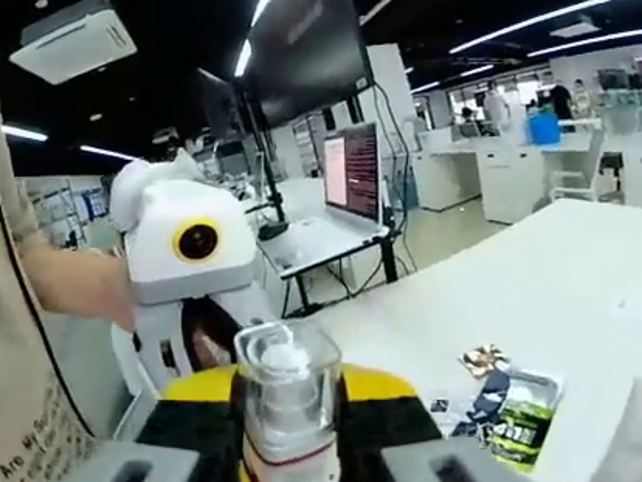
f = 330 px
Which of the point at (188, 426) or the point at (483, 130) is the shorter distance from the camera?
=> The point at (188, 426)
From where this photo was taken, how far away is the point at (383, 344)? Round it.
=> Roughly 54 centimeters
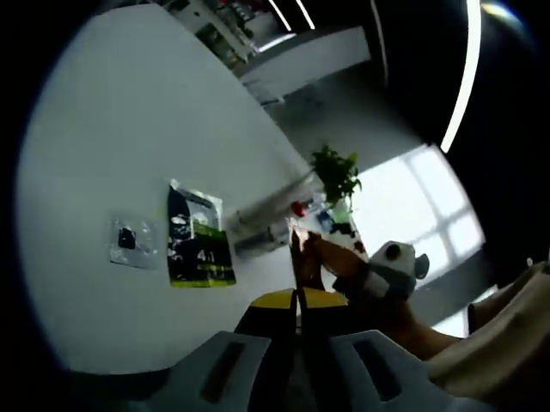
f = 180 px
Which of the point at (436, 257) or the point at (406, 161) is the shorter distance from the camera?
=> The point at (436, 257)
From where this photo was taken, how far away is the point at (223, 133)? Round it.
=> Roughly 46 centimeters
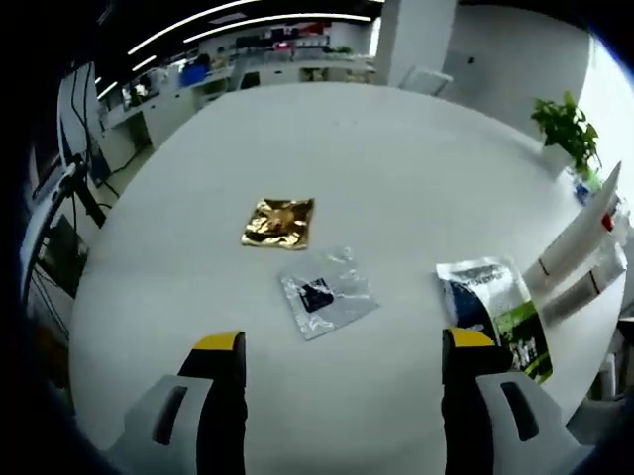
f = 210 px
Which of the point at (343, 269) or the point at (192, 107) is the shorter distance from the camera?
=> The point at (343, 269)
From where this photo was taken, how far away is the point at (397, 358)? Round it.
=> Roughly 13 centimeters
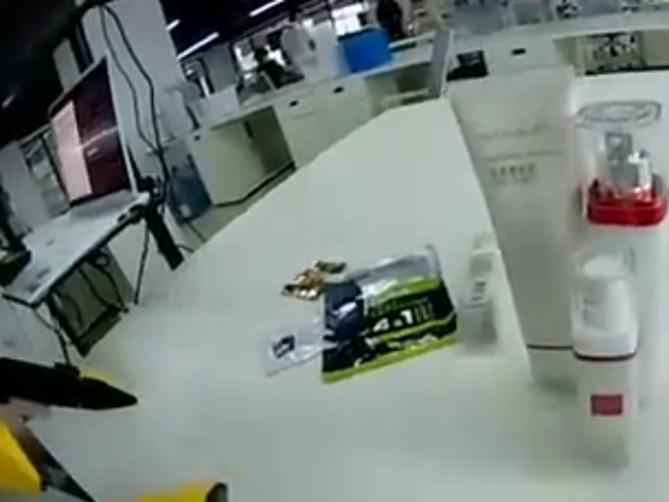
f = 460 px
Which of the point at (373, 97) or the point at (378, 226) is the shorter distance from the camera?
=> The point at (378, 226)
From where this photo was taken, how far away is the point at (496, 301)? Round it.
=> Roughly 35 centimeters
